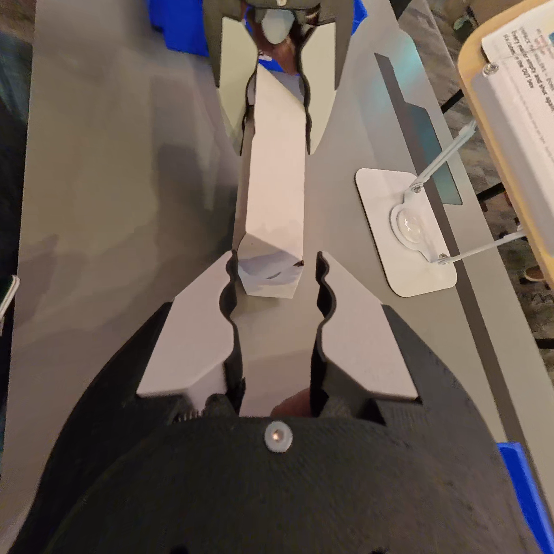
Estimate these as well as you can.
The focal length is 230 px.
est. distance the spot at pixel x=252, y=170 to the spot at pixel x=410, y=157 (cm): 45.6
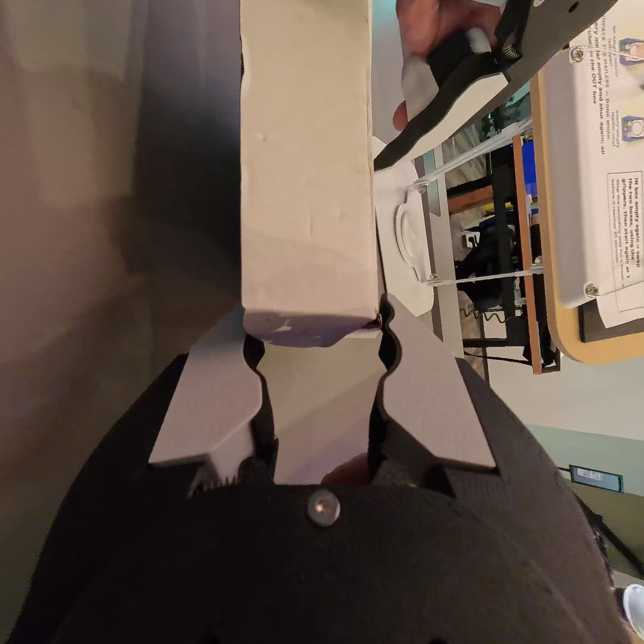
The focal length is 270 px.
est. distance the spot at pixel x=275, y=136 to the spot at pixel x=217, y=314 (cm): 10.0
